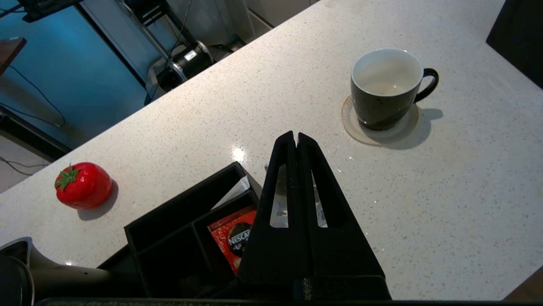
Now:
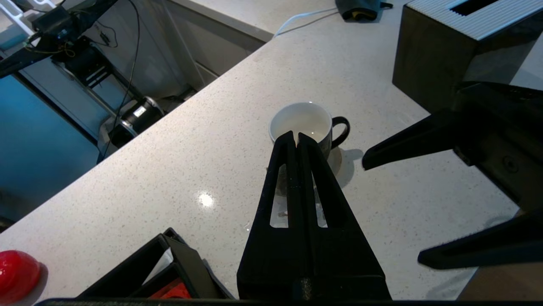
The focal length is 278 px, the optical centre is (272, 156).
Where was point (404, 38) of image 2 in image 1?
out of view
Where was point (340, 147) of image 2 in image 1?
[417, 104]
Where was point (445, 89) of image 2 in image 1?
out of view
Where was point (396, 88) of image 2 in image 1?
[489, 47]
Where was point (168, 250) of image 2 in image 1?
[244, 177]
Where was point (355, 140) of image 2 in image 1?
[434, 99]
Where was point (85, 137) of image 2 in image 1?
[134, 77]
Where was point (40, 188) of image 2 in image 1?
[92, 120]
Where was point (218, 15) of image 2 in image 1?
out of view
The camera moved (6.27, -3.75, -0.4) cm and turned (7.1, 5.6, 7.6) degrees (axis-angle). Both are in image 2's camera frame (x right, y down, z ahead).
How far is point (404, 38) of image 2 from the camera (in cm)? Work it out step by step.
Same point in image 1: out of view, so can't triangulate
Depth by eye ≈ 44.2 cm
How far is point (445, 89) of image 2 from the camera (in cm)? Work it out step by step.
Same point in image 1: out of view, so can't triangulate
Depth by eye ≈ 41.6 cm
